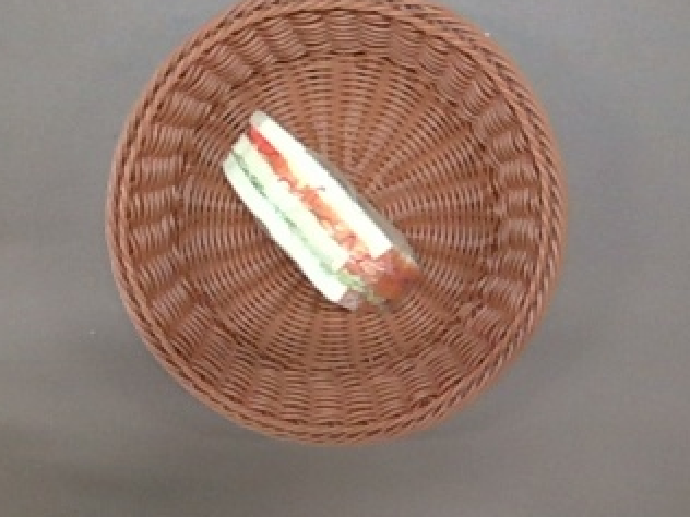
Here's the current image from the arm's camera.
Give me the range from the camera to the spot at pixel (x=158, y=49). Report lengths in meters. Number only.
0.585

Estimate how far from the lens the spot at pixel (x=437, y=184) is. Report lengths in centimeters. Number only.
58.4

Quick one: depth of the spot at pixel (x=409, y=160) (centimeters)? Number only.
58.1

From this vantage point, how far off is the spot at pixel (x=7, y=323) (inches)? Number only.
24.0

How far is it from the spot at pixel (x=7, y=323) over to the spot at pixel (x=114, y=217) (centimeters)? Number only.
13.8

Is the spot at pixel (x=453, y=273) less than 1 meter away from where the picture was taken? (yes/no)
Yes.

